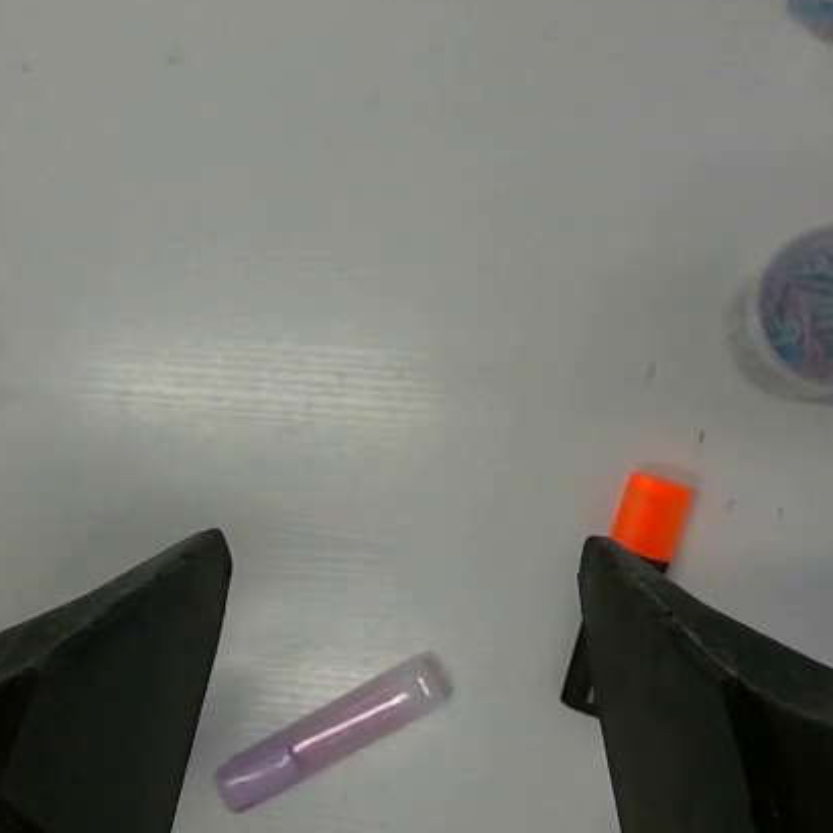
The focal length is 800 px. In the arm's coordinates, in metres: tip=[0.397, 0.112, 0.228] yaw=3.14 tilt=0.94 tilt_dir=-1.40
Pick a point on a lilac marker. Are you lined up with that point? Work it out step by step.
Lilac marker: pixel (415, 687)
Where the gripper would land, going straight down: (531, 516)
Error right in the image: about -0.054 m
Error up in the image: about -0.078 m
Image right, in the arm's axes = (cos(yaw), sin(yaw)) = (cos(3.14), sin(3.14)) = (-1.000, 0.002)
Image up, in the arm's axes = (-sin(yaw), cos(yaw)) = (-0.002, -1.000)
Move = error right * image right + error up * image up = -0.054 * (-1.000, 0.002) + (-0.078) * (-0.002, -1.000) = (0.054, 0.078) m
Goal = tip + move = (0.397, 0.112) + (0.054, 0.078) = (0.451, 0.190) m
Length of the move = sqrt(0.054^2 + 0.078^2) = 0.095 m
Lined up (within 0.02 m)? 0.095 >= 0.02, so no
